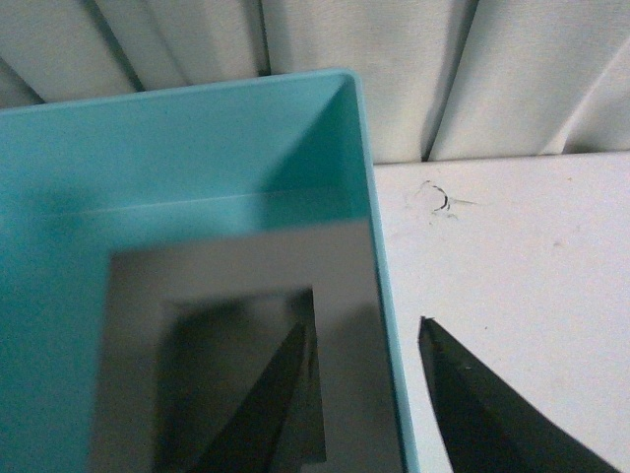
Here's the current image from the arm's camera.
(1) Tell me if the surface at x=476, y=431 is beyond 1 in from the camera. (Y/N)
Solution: Y
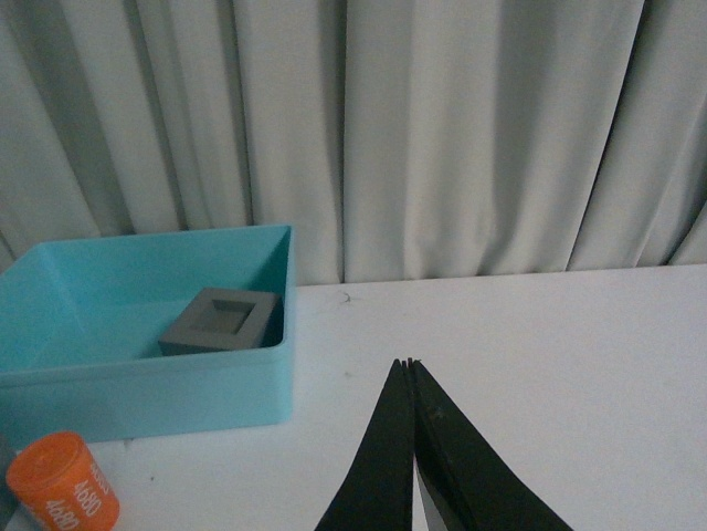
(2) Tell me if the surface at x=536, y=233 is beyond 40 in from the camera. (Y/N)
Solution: N
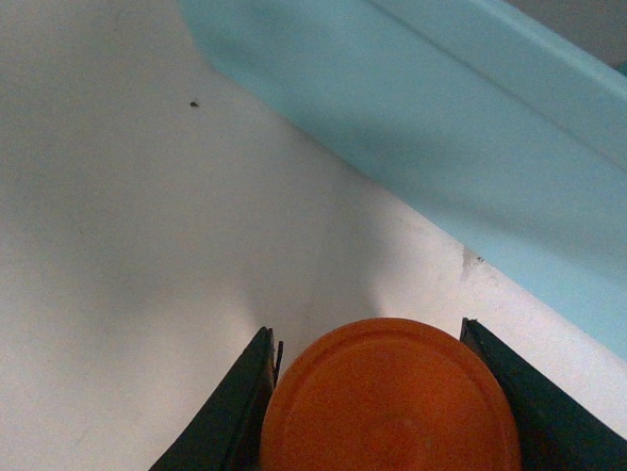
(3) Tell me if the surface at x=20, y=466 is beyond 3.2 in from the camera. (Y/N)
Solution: Y
